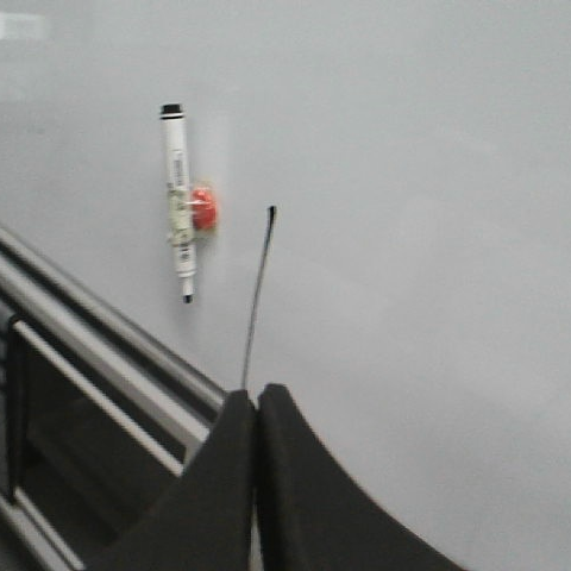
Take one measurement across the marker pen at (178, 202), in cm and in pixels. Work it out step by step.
True size ≈ 14.1 cm
Opposite edges: (171, 104), (187, 303)
Size in pixels = √((187 - 171)² + (303 - 104)²) = 200 px
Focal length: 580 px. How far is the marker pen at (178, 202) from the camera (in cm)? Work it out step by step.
Distance from the camera = focal length × true size / size in pixels = 580 × 14.1 / 200 = 40.9 cm
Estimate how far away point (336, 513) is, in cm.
7.1
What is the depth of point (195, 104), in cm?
39.8
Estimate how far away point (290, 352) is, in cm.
39.2
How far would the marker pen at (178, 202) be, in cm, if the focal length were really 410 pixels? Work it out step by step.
Distance from the camera = focal length × true size / size in pixels = 410 × 14.1 / 200 = 28.9 cm
